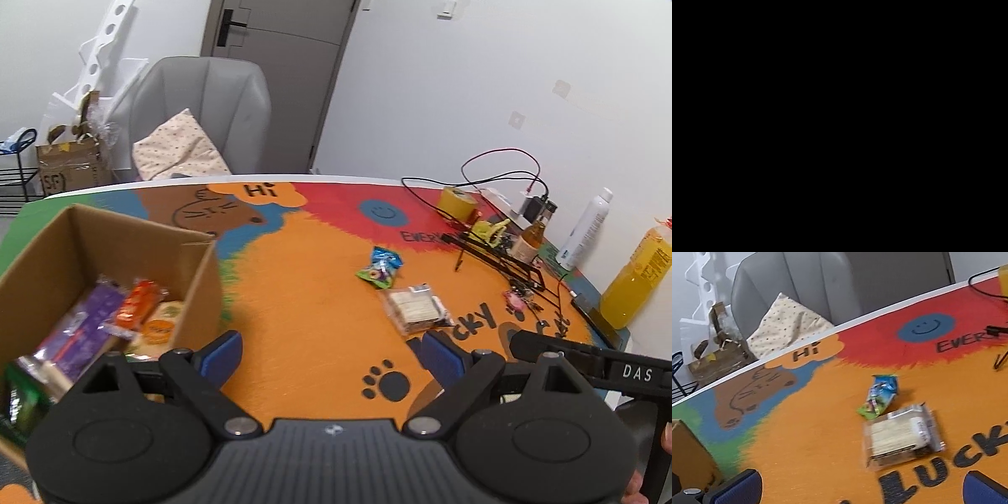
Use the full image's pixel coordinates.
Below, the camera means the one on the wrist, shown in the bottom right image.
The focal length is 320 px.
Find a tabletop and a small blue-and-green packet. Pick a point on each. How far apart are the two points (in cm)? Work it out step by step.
Tabletop: pixel (808, 477), depth ≈ 34.0 cm
Small blue-and-green packet: pixel (879, 396), depth ≈ 37.0 cm
Difference in the image plane ≈ 11.9 cm
Depth difference = 37.0 − 34.0 = 3.0 cm
Total distance = √(difference in the image plane² + depth difference²) = √(11.9² + 3.0²) = 12.3 cm
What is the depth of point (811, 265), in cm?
107.5
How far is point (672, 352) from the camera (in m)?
2.067
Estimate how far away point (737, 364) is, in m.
1.845
